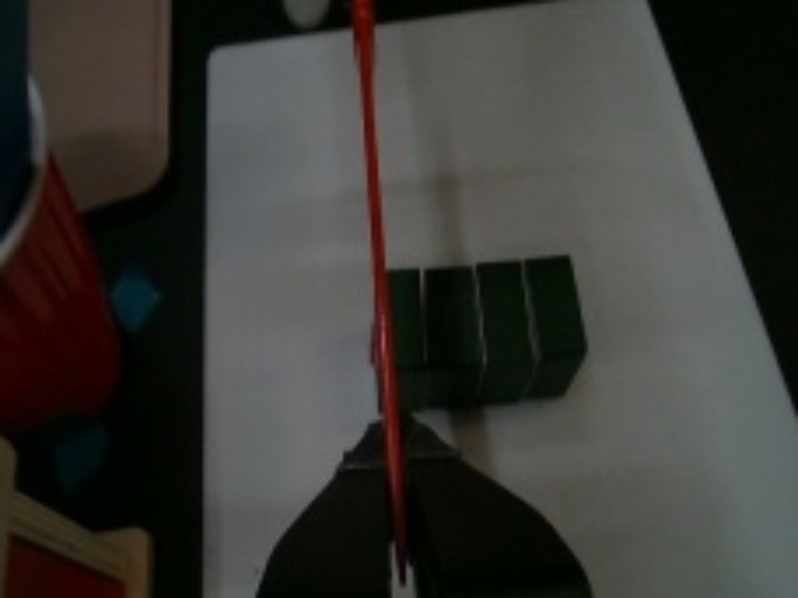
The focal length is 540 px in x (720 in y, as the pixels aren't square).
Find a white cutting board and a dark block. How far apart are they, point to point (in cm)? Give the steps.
White cutting board: pixel (677, 470), depth ≈ 21.7 cm
Dark block: pixel (554, 302), depth ≈ 20.3 cm
Difference in the image plane ≈ 7.4 cm
Depth difference = 21.7 - 20.3 = 1.4 cm
Distance = √(difference in the image plane² + depth difference²) = √(7.4² + 1.4²) = 7.5 cm
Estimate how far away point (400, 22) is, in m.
0.310
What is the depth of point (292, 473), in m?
0.224
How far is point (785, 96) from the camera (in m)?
0.278
